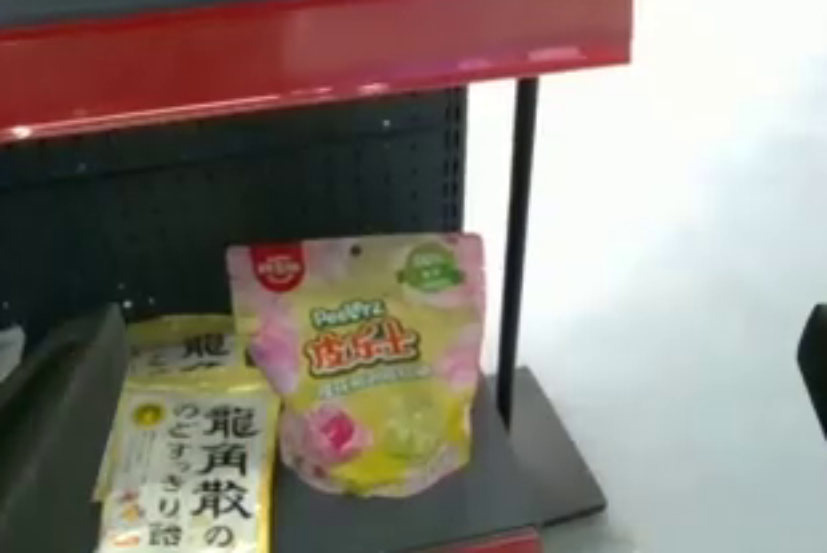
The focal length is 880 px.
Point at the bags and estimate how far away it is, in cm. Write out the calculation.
Pixel: (353, 367)
Endpoints: (257, 365), (481, 365)
Size in pixels = 481 − 257 = 224 px
Actual size ≈ 16.1 cm
Depth = focal length × actual size ÷ size in pixels = 880 × 16.1 ÷ 224 = 63.3 cm
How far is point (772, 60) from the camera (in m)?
2.194
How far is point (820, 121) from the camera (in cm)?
202.2
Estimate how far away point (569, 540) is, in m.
1.292
